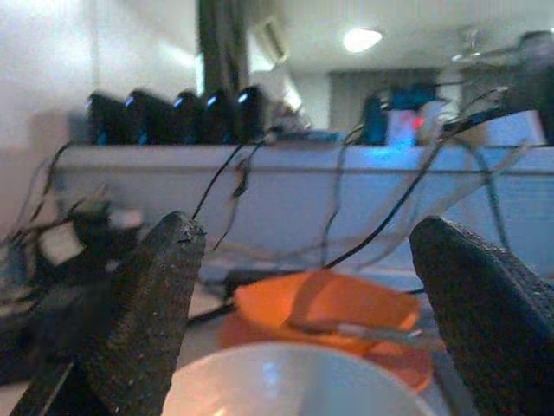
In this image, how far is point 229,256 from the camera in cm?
58.6

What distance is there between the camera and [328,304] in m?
0.440

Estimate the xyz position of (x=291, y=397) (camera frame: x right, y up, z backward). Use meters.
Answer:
(0.008, -0.132, -0.245)

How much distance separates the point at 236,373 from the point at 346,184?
1.167 ft

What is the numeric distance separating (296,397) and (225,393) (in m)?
0.050

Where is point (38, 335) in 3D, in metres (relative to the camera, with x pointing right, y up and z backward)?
(-0.229, -0.120, -0.331)

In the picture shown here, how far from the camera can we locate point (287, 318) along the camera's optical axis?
0.417 meters

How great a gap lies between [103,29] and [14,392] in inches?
28.99

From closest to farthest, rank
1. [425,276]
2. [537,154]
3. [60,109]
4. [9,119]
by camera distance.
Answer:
[425,276] → [537,154] → [9,119] → [60,109]

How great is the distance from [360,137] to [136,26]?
2.201ft

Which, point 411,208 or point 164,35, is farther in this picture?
point 164,35

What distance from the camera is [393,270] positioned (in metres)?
0.549

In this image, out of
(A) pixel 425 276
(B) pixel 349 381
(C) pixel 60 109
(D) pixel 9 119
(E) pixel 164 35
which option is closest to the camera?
(A) pixel 425 276

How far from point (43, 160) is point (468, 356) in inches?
28.53

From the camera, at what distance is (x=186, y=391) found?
218 millimetres

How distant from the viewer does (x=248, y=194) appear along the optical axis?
1.869ft

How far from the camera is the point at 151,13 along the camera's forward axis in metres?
0.949

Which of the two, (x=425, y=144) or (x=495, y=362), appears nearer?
(x=495, y=362)

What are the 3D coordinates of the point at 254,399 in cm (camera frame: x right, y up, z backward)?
(-1.8, -13.1, -23.9)

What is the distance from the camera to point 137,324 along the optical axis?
0.209 ft

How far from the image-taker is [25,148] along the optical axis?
1.922 ft

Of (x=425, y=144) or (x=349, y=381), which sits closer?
(x=349, y=381)

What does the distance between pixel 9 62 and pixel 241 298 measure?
1.788 ft
